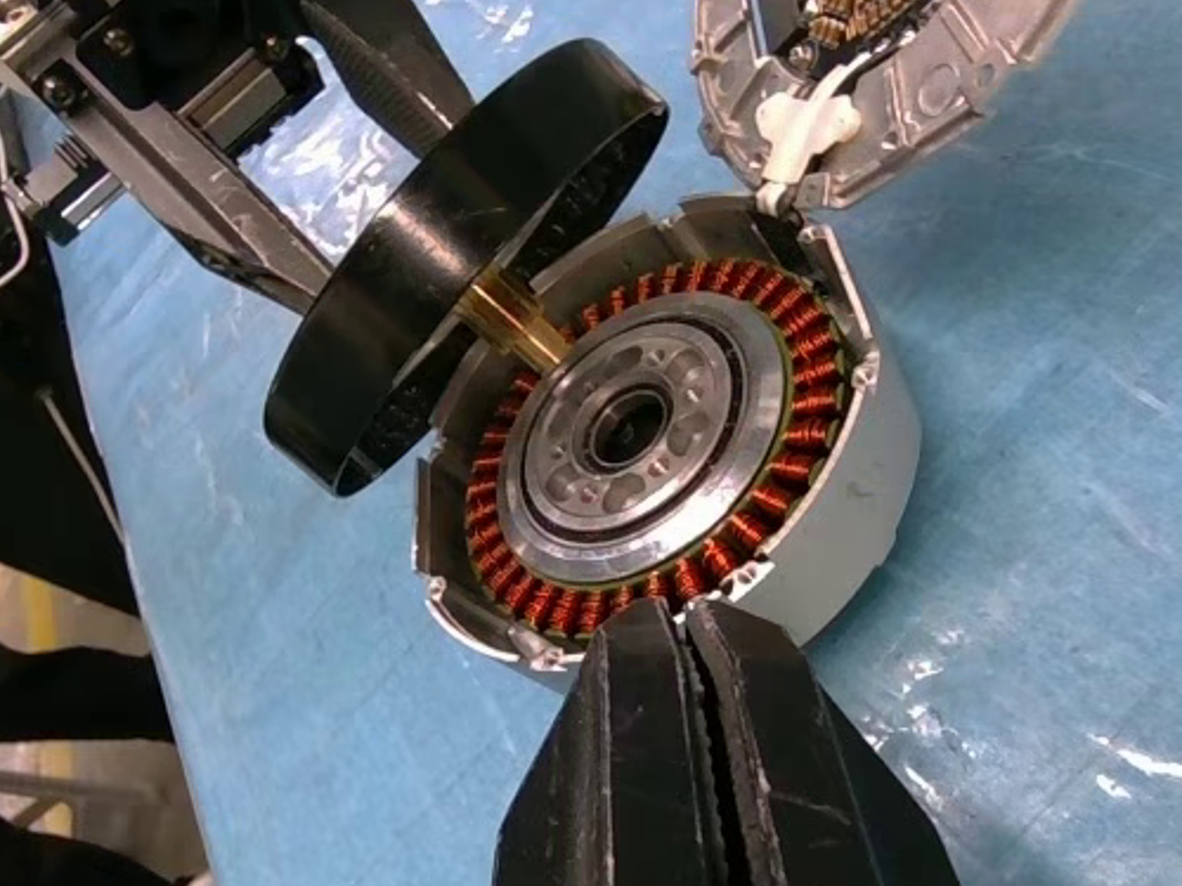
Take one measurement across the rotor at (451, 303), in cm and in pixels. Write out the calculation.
Real size ≈ 7.1 cm
Edge pixels: (310, 470), (639, 83)
Apparent size = √((639 - 310)² + (470 - 83)²) = 508 px
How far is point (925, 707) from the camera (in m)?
0.136
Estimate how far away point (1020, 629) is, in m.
0.133
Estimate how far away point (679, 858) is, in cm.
6.0
